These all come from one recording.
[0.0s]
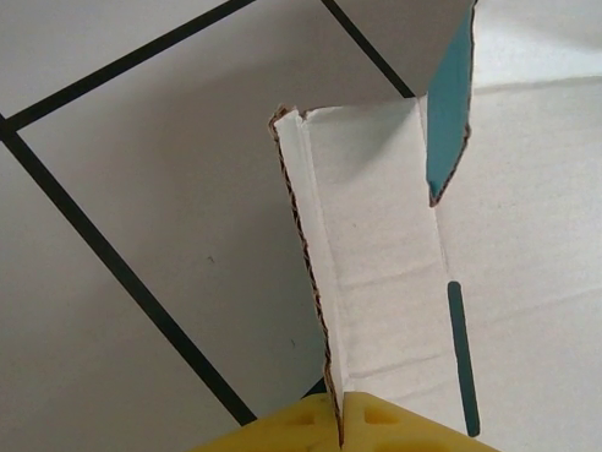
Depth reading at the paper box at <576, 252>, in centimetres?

Its depth is about 14.5 centimeters.

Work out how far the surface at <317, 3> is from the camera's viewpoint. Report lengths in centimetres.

It's about 15.5 centimeters away.

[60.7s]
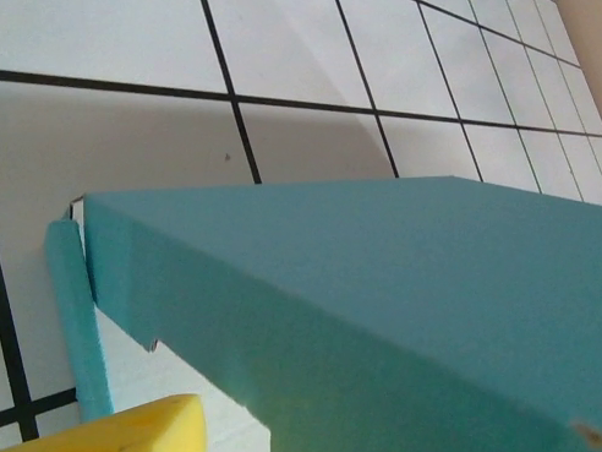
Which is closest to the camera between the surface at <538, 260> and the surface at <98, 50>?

It's the surface at <538, 260>.

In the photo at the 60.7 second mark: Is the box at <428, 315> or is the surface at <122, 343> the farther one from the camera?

I'd go with the surface at <122, 343>.

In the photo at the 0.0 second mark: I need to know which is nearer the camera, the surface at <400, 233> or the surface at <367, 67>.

The surface at <400, 233> is closest.

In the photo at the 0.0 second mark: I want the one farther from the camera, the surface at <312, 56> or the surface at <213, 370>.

I think the surface at <312, 56>.

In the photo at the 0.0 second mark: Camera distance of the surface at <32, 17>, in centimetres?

It's 13.2 centimeters away.

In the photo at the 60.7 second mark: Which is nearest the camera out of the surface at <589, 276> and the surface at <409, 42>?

The surface at <589, 276> is closer to the camera.

